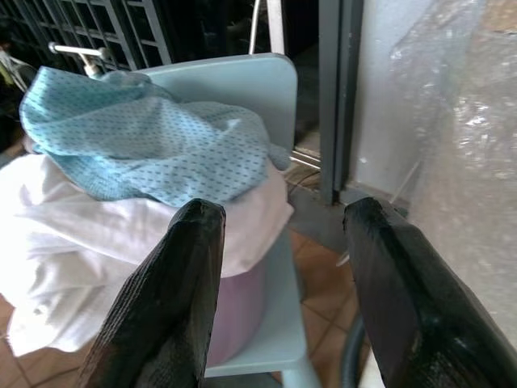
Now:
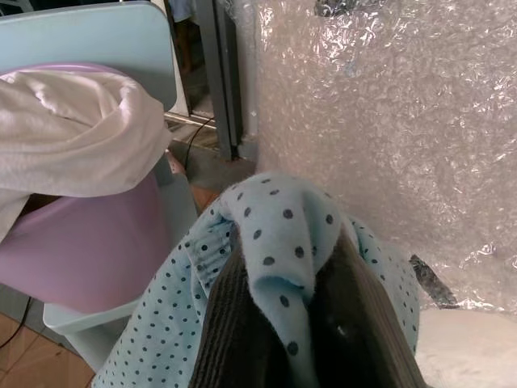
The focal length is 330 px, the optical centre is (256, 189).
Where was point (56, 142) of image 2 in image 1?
hidden
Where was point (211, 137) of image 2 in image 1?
[311, 177]
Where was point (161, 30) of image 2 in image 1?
[289, 81]
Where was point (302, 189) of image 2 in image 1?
moved
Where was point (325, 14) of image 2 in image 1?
out of view
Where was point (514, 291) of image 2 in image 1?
out of view
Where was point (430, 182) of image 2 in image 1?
out of view
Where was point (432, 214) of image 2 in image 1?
out of view
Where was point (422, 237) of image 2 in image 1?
out of view
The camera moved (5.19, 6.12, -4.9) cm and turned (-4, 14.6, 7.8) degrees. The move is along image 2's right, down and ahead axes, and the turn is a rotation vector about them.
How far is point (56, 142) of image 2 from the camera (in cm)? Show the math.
Same point in image 1: hidden, so can't triangulate
Depth by eye: about 29.3 cm
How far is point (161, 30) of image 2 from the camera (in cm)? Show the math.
Same point in image 1: (289, 81)
Lens distortion: small
Corrected for the turn = (289, 81) rotated by (4, -14.6, -7.8) degrees = (187, 55)
Disparity in x = 187 - 161 = 26 px
Pixels from centre = 187 - 256 = -69 px
Depth = (focal length * move right - pixels from centre * move ahead) / disparity = (330 * 5.19 - (-69) * (-4.9)) / 26 = (1712.7 - 338.1) / 26 = 1374.6 / 26 = 52.9 cm
